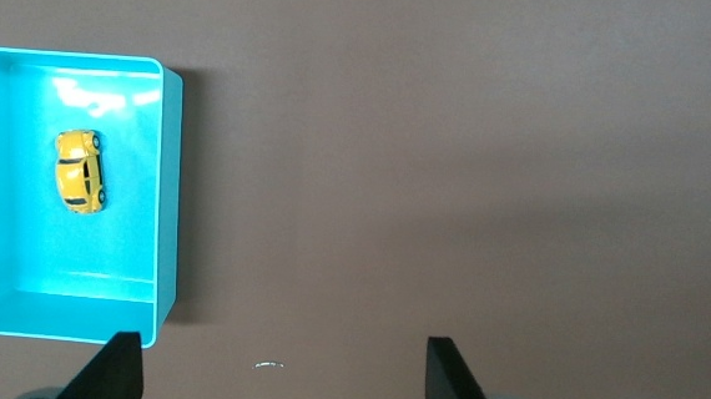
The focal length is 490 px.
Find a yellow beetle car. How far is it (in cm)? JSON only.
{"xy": [80, 182], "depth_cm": 58.3}
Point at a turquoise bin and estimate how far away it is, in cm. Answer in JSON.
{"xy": [35, 269], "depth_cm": 63.8}
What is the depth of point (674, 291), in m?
0.621
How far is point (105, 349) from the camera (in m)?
0.137
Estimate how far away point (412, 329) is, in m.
0.637
